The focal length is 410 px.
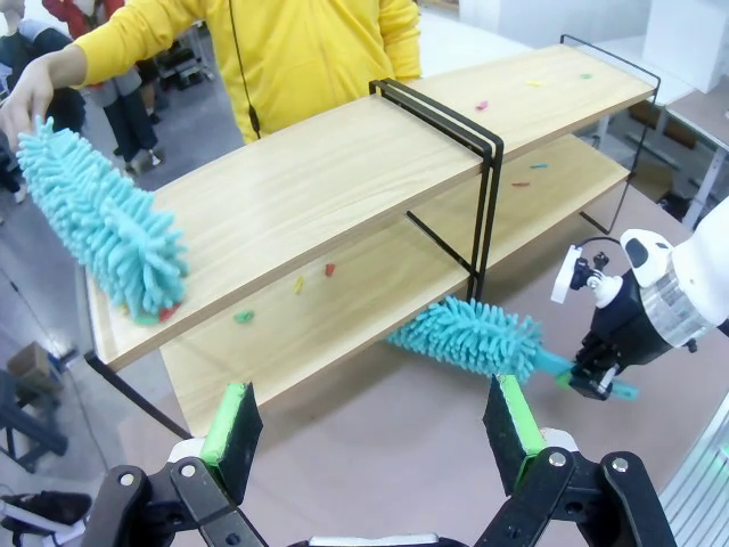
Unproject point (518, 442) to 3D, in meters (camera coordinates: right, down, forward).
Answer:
(0.042, 0.045, 0.102)

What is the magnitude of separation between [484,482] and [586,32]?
244.3 cm

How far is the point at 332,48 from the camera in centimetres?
62.8

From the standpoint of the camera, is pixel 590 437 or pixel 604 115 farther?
pixel 590 437

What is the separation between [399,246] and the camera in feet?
1.889

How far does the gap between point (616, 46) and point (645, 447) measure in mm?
2088

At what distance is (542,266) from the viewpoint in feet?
2.376

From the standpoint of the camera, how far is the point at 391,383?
618 millimetres

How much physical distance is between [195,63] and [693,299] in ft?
15.303

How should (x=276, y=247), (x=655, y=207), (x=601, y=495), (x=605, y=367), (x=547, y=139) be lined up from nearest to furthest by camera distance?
(x=601, y=495)
(x=276, y=247)
(x=605, y=367)
(x=547, y=139)
(x=655, y=207)

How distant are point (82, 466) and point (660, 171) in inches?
132.32

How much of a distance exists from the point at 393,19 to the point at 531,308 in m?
0.590

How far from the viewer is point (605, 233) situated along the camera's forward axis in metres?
0.757

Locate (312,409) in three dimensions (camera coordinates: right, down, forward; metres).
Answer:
(-0.079, 0.197, 0.604)

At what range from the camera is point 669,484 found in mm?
543

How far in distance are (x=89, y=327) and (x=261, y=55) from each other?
52.7 cm

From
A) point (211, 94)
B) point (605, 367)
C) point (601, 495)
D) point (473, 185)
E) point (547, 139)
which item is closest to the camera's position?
point (601, 495)

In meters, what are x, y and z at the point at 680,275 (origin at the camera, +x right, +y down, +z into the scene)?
(0.274, -0.004, 0.284)

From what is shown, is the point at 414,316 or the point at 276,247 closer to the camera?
the point at 276,247

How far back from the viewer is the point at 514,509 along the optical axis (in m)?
0.077

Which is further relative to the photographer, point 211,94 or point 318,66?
point 211,94

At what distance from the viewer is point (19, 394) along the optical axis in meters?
1.391

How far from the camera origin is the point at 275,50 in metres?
0.605
